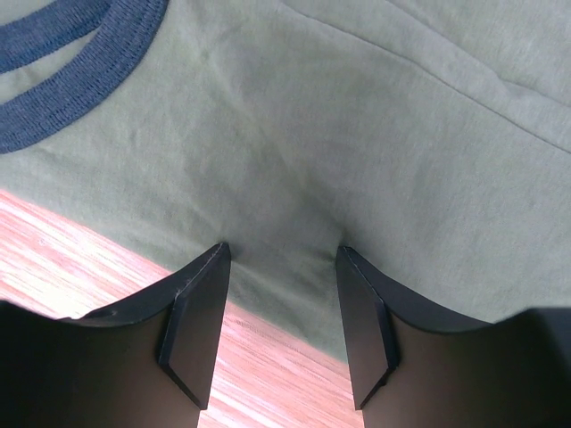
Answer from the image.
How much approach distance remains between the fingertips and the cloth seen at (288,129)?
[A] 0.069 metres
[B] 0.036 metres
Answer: B
